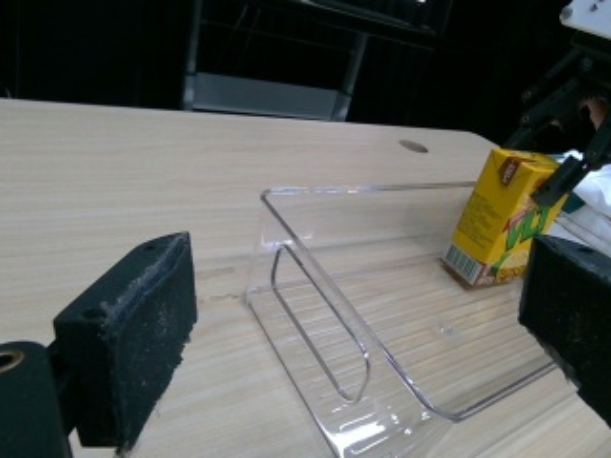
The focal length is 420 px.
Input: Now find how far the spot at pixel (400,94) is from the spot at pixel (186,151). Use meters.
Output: 1.303 meters
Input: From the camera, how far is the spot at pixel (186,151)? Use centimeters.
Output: 44.7 centimeters
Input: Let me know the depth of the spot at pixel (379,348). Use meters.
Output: 0.164 meters
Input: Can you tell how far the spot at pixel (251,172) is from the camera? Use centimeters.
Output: 44.4 centimeters
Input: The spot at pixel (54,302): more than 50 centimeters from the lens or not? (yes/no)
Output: no
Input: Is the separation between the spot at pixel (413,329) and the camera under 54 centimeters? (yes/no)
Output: yes
